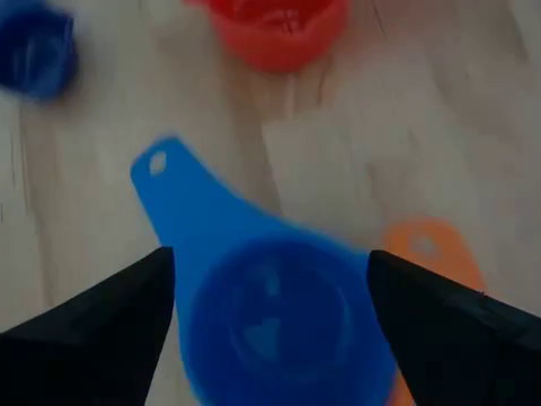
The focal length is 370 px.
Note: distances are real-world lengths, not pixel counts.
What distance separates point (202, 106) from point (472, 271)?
0.512 feet

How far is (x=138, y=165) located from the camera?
193mm

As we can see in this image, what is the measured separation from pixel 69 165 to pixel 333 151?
144 mm

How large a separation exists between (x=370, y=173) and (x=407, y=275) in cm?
10.1

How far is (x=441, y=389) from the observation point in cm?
7.8

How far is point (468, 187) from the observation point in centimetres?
18.0

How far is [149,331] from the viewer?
0.267ft

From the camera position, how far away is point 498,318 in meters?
0.068

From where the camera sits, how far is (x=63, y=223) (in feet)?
0.631

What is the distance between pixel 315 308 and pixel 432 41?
0.146m

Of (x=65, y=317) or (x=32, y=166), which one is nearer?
(x=65, y=317)

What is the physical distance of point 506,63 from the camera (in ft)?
0.612

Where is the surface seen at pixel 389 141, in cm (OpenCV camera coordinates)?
(5.9, -3.1, 18.6)

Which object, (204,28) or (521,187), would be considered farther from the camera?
(204,28)

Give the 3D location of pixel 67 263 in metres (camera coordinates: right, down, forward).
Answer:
(-0.110, 0.033, 0.189)

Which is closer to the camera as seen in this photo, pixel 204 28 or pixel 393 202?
pixel 393 202

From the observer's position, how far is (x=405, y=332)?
9.0cm

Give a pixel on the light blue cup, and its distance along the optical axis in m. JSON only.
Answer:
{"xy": [272, 327], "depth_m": 0.168}
